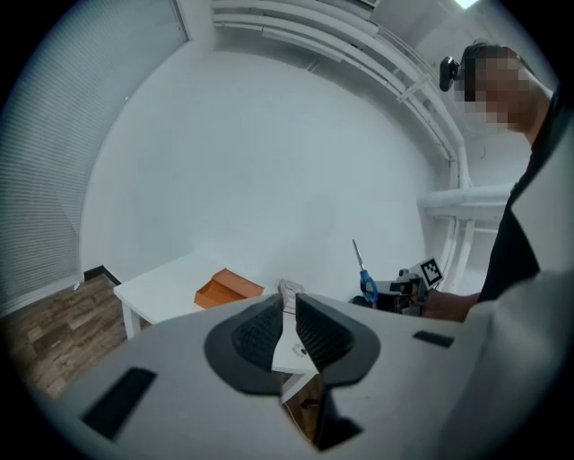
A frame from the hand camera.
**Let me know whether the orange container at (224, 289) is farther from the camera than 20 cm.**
Yes

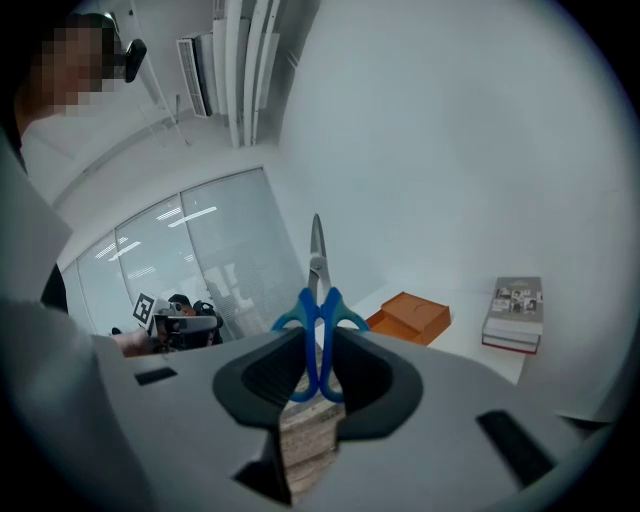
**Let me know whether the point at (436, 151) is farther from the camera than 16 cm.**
Yes

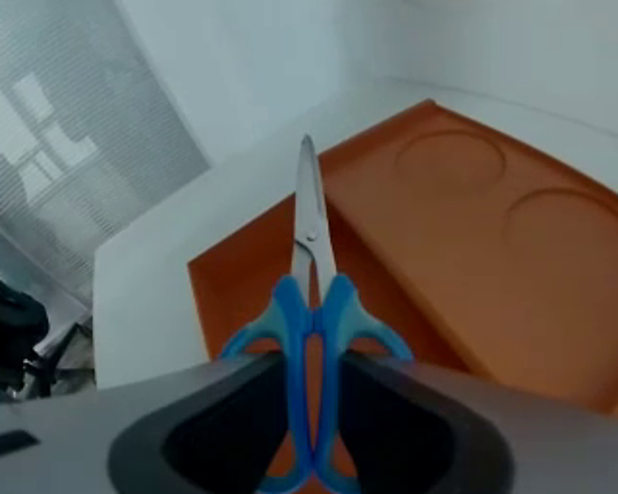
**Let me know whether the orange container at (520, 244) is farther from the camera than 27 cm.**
No

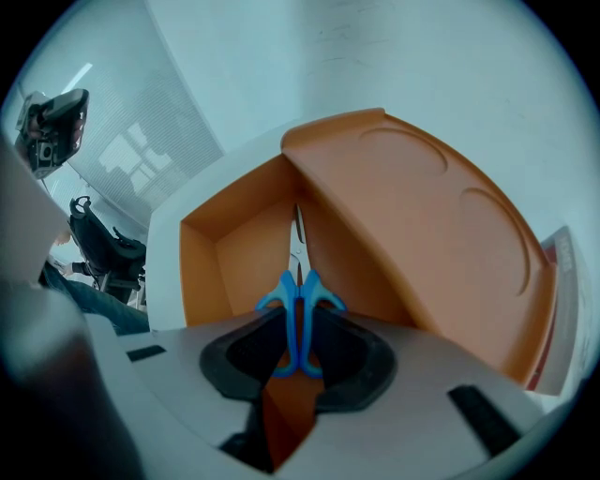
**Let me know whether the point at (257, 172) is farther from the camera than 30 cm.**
No

